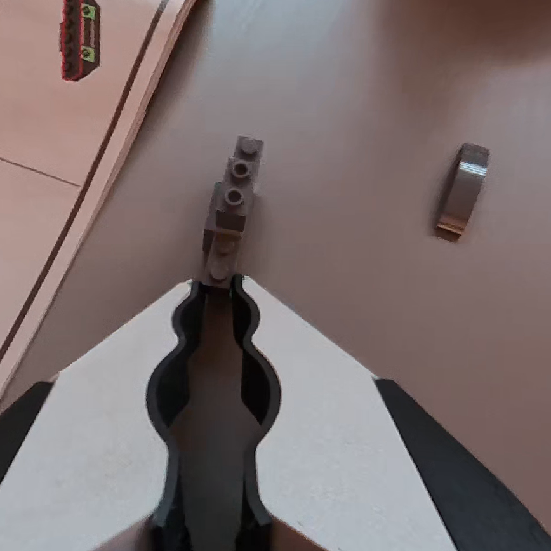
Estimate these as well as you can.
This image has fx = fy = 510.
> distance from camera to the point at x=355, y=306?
6 inches.
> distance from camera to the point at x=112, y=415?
3 inches.
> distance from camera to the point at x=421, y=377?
6 inches.
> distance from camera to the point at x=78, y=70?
7 inches.
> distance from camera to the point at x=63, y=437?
3 inches.
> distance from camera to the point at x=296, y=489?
3 inches.
